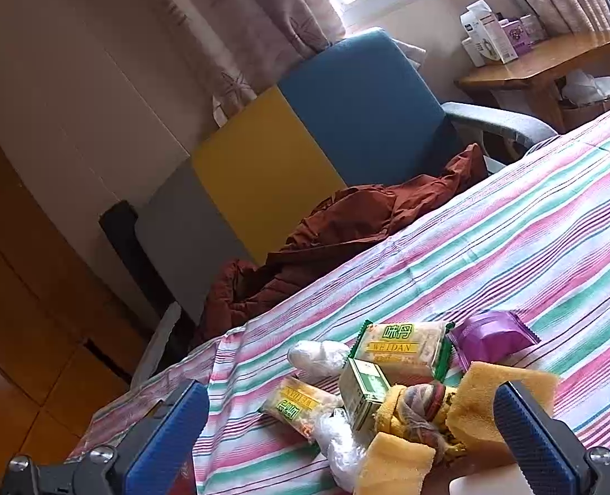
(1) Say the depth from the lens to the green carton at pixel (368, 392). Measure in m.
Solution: That's 0.252 m.
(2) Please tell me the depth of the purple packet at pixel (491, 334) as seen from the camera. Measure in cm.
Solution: Roughly 23.2 cm from the viewpoint.
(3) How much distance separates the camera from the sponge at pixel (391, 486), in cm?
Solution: It's 15.3 cm away.
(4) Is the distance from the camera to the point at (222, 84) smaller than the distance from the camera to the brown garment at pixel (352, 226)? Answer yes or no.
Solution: No.
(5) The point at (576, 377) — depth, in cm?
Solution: The point at (576, 377) sits about 17.4 cm away.
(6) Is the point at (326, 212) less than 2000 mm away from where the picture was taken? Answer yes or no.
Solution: Yes.
